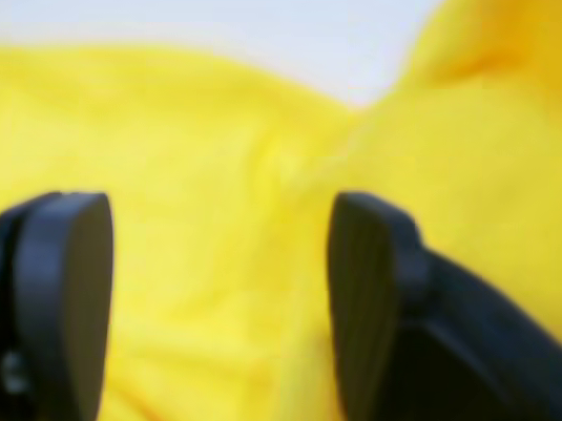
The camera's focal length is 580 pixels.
The surface at (64, 384) appears at a camera distance of 8.6 cm.
The estimated distance from the surface at (507, 13) to the surface at (481, 387) is 22.9 cm.
The depth of the surface at (507, 13) is 26.2 cm.
From where the picture was taken, the surface at (242, 78) is about 26.6 cm away.
The surface at (166, 140) appears at a camera distance of 25.8 cm.
The range from the camera to the surface at (117, 28) is 28.5 cm.
